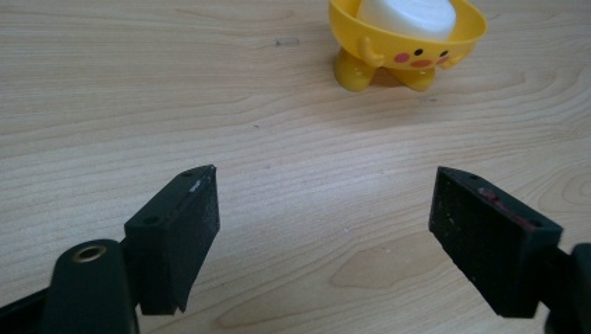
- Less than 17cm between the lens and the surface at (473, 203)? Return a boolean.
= True
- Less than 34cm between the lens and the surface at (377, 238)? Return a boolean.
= True
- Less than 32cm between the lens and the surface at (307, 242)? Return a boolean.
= True
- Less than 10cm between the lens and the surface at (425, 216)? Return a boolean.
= False
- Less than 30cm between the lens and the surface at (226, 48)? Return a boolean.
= True
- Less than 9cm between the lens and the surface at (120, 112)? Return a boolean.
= False
